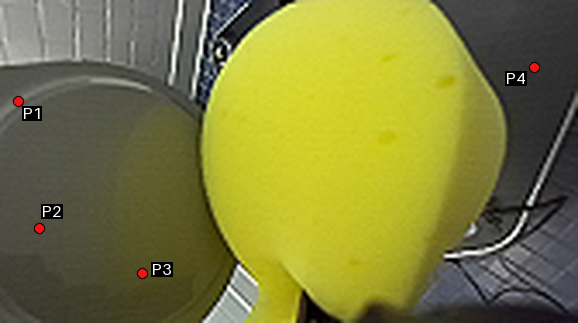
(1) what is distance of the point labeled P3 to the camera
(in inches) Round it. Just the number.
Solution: 5
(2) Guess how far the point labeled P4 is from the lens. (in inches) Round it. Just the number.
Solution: 14
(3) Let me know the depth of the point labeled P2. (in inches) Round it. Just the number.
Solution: 4
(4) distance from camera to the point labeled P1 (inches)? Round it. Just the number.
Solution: 4
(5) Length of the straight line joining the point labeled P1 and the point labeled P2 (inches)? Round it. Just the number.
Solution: 2
